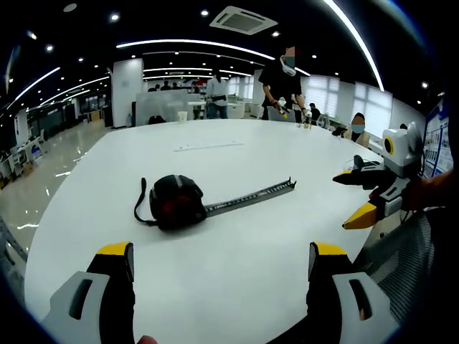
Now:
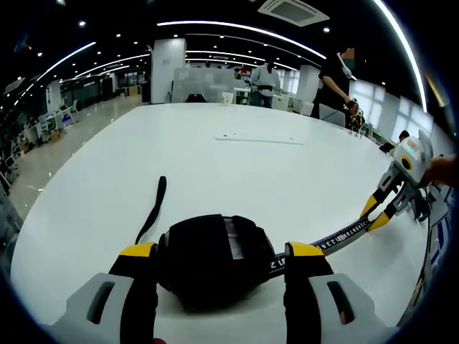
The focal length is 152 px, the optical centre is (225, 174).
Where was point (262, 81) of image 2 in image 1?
[216, 92]
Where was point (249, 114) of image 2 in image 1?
[202, 127]
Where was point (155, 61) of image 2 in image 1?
[114, 84]
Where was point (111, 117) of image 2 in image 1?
[77, 145]
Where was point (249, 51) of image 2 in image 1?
[204, 64]
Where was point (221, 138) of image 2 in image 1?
[180, 150]
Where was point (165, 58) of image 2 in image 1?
[124, 80]
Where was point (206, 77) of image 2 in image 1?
[164, 97]
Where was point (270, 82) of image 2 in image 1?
[223, 92]
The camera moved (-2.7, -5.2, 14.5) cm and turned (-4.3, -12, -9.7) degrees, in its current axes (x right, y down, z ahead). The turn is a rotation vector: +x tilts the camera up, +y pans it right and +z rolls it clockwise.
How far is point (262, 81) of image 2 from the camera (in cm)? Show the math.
Match in image 1: (216, 92)
Lens distortion: too large to triangulate
Estimated depth ≈ 235.2 cm
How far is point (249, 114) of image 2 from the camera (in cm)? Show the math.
Match in image 1: (202, 127)
Lens distortion: too large to triangulate
Estimated depth ≈ 73.4 cm
